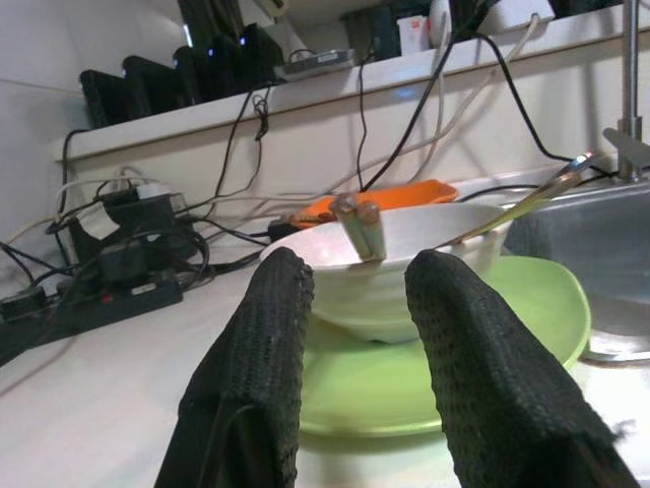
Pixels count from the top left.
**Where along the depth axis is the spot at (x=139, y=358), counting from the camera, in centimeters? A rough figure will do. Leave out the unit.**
33

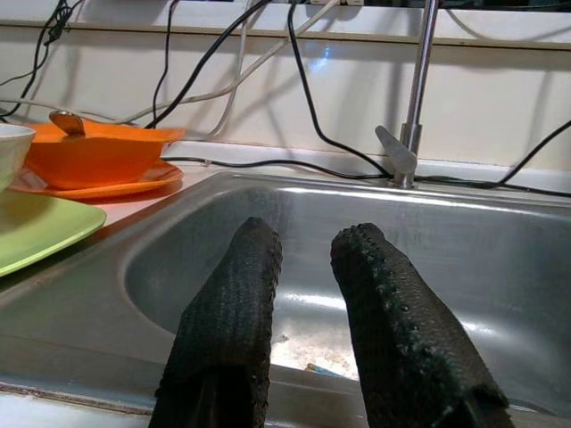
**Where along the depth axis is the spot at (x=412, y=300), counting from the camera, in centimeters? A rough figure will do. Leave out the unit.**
7

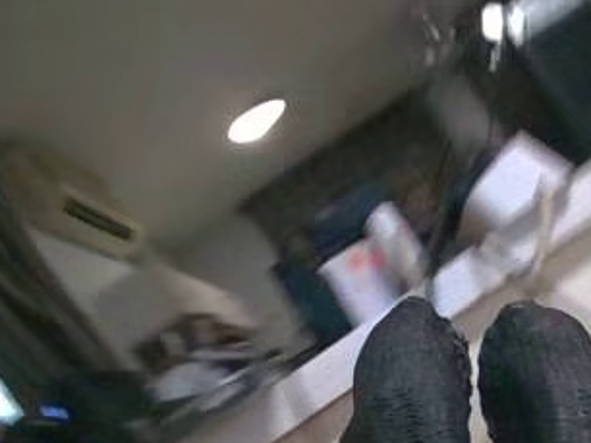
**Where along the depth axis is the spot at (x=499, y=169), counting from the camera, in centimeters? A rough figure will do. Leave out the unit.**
60

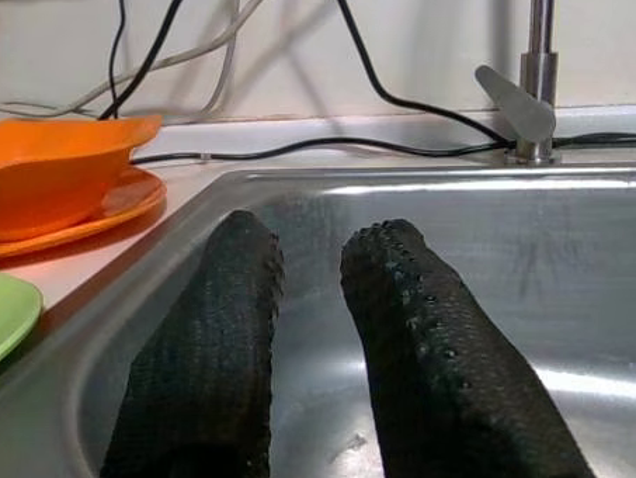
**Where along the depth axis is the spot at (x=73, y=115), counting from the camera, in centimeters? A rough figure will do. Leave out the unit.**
57

